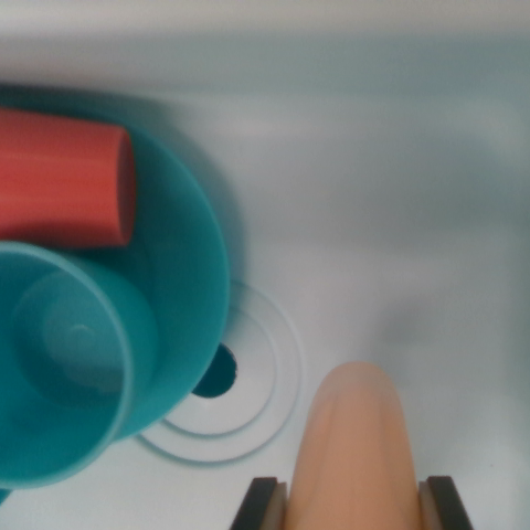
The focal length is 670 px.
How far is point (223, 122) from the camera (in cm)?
19.4
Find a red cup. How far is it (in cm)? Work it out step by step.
Position in the image: (66, 184)
Edges: (66, 118), (66, 246)
Apparent span = 246 - 118 = 128 px
Actual span ≈ 3.2 cm
Depth = focal length × actual span / apparent span = 670 × 3.2 / 128 = 16.8 cm
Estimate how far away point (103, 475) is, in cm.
20.9
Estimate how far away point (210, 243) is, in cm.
18.9
